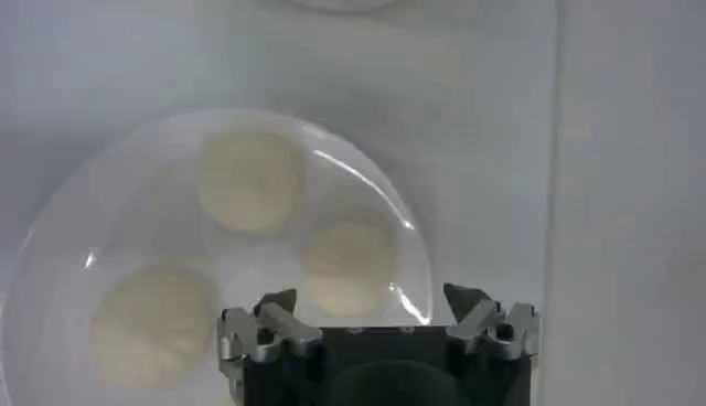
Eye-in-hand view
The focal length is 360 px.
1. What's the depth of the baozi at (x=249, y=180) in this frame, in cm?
About 30.1 cm
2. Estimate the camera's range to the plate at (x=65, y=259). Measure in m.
About 0.259 m
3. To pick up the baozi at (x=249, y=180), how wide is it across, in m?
About 0.084 m
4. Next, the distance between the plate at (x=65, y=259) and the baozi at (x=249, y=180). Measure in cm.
About 14.4 cm
